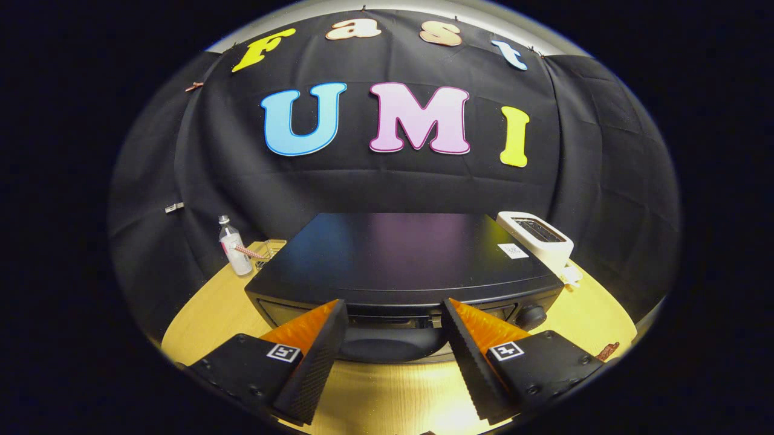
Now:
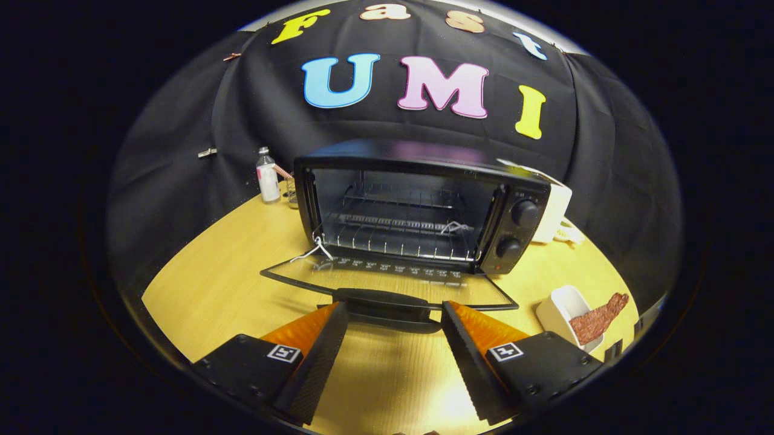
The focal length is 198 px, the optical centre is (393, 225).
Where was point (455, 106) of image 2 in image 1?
[434, 143]
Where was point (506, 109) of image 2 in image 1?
[489, 138]
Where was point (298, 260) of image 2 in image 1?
hidden
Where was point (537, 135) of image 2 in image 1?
[522, 163]
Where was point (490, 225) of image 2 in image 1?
hidden
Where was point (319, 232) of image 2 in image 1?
hidden
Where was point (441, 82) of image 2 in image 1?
[417, 114]
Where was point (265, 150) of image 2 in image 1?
[225, 220]
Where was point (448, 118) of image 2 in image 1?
[427, 158]
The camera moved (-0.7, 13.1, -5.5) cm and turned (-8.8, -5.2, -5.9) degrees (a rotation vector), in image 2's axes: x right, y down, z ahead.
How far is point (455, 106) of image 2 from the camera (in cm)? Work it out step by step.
Same point in image 1: (434, 143)
Lens distortion: too large to triangulate
Estimated depth ~ 61.6 cm
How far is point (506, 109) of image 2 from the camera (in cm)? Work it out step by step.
Same point in image 1: (489, 138)
Lens distortion: too large to triangulate
Estimated depth ~ 59.5 cm
